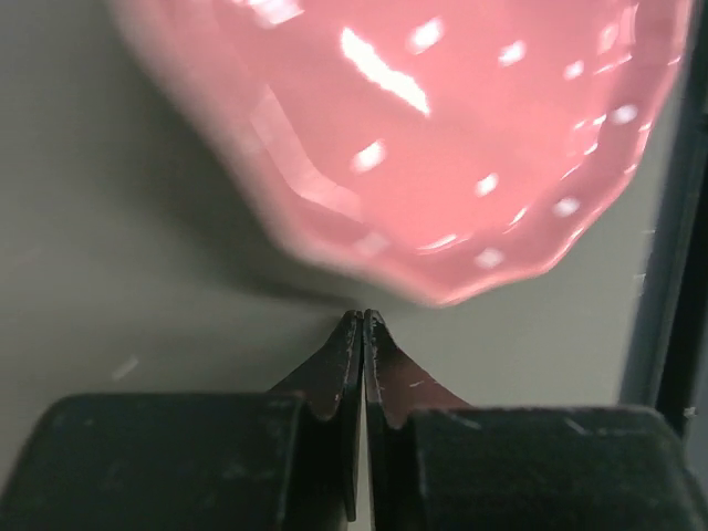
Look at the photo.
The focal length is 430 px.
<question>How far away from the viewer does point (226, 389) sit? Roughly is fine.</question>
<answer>The depth is 0.14 m.</answer>
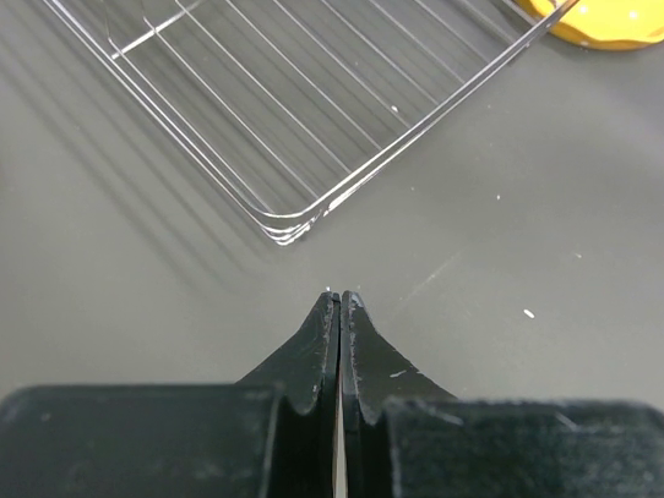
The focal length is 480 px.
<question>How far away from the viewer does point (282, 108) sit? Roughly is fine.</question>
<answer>The depth is 0.37 m.</answer>
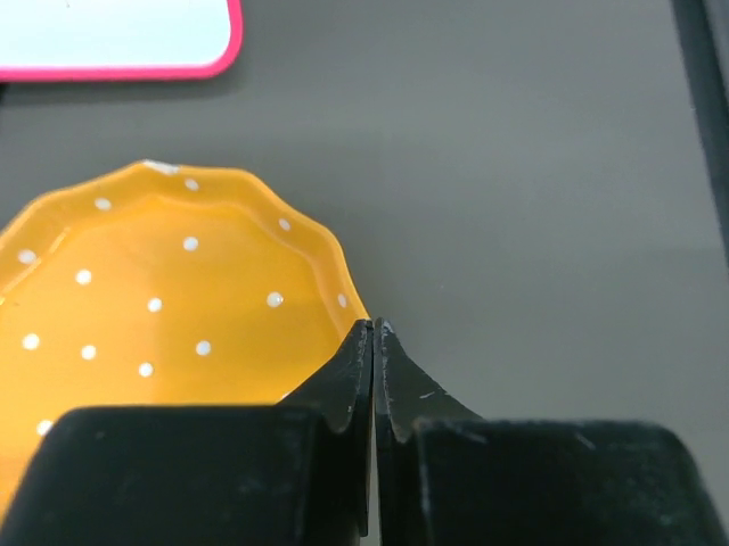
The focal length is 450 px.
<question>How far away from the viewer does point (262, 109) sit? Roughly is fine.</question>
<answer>The depth is 0.24 m.</answer>
